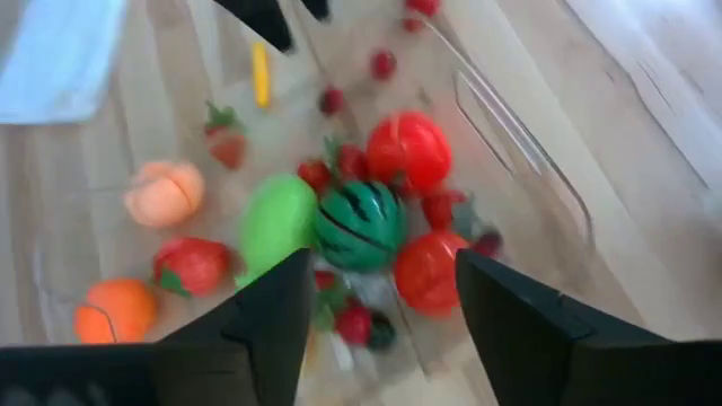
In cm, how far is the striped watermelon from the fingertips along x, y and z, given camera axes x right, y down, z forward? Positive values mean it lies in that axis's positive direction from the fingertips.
(-1.0, -0.6, 10.8)
